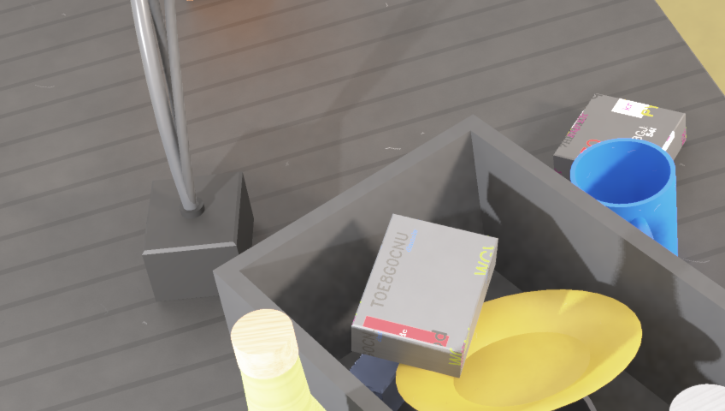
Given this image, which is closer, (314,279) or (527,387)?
(527,387)

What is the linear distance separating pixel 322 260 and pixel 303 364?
10.6 cm

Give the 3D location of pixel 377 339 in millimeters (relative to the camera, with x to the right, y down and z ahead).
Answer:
(9, 76, 1013)

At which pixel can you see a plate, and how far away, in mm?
[532,354], 1022 mm

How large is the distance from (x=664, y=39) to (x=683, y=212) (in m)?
0.19

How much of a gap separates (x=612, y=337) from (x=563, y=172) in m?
0.25

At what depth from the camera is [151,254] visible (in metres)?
1.18

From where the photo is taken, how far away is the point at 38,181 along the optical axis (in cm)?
132.4

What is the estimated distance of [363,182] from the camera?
1088 millimetres

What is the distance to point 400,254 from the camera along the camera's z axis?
1.04 m

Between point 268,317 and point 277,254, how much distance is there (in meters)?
0.21

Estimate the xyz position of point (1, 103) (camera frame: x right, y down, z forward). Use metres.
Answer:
(-0.286, -0.081, 1.404)

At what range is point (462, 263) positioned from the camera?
1.04 metres

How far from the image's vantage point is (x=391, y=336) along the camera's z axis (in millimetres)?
1006

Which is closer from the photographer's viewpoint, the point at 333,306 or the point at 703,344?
the point at 703,344

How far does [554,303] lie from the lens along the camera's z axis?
1053 millimetres

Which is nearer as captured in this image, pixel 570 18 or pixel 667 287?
pixel 667 287

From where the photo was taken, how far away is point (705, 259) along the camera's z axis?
1.17m
